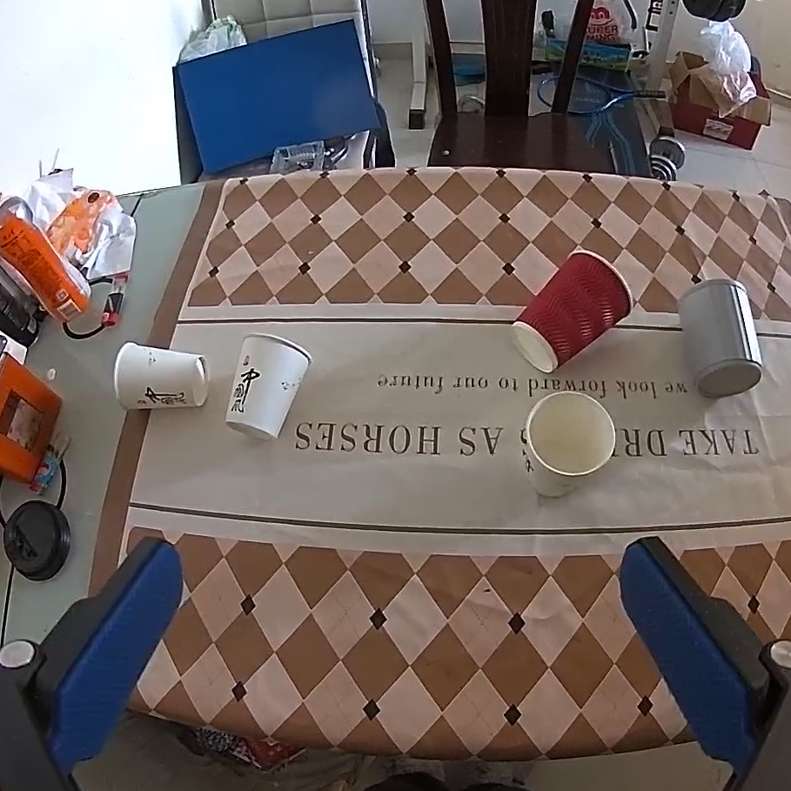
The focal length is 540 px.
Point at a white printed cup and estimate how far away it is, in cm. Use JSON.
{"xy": [271, 370], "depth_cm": 51.3}
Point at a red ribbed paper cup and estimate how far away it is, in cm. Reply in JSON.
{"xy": [585, 299], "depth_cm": 51.0}
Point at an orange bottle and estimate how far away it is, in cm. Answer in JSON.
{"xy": [10, 228], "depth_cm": 48.9}
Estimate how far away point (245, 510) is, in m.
0.51
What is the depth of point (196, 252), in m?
0.69
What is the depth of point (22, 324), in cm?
61.5
